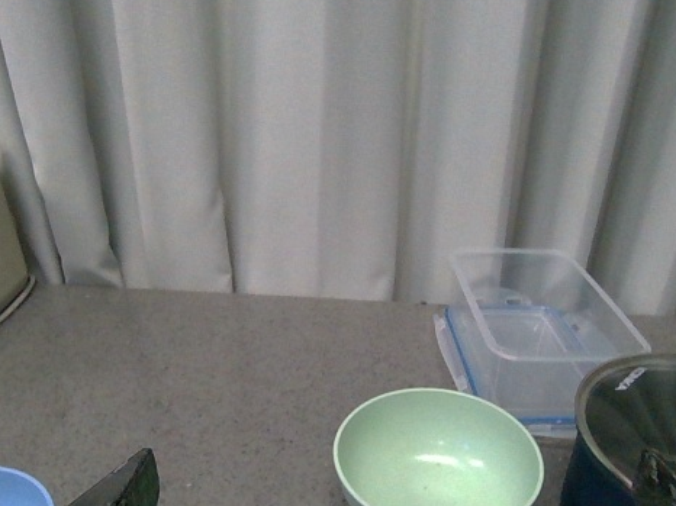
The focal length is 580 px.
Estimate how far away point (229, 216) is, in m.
0.666
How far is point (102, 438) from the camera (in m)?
0.479
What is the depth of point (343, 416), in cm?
50.1
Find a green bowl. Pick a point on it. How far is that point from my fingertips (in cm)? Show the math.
Where the fingertips would meet: pixel (382, 463), depth ≈ 10.0 cm
Green bowl: pixel (438, 467), depth ≈ 42.9 cm
Ahead = object depth − fingertip depth = 42.9 − 10.0 = 32.9 cm
Right of the fingertips ≈ 6.8 cm
Down from the fingertips ≈ 7.7 cm
Total distance = √(ahead² + right² + down²) = √(32.9² + 6.8² + 7.7²) = 34.5 cm
